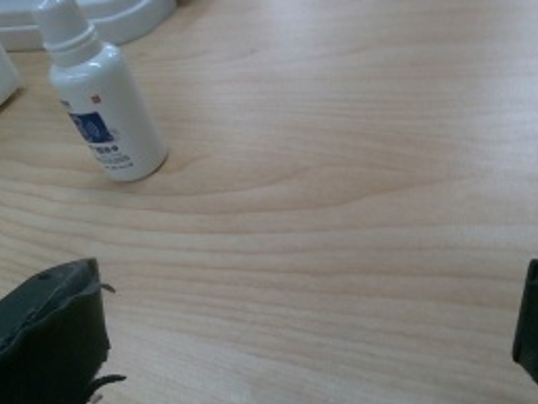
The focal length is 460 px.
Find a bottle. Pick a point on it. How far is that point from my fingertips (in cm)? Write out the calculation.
Where the fingertips would meet: pixel (308, 278), depth ~ 11.2 cm
Bottle: pixel (91, 78), depth ~ 17.0 cm
Ahead = object depth - fingertip depth = 17.0 - 11.2 = 5.8 cm
Right of the fingertips ~ -7.6 cm
Down from the fingertips ~ -7.1 cm
Total distance = sqrt(ahead**2 + right**2 + down**2) = sqrt(5.8**2 + (-7.6)**2 + (-7.1)**2) = 11.9 cm
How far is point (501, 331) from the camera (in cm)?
12.0
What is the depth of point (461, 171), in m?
0.162
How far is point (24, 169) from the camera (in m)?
0.232
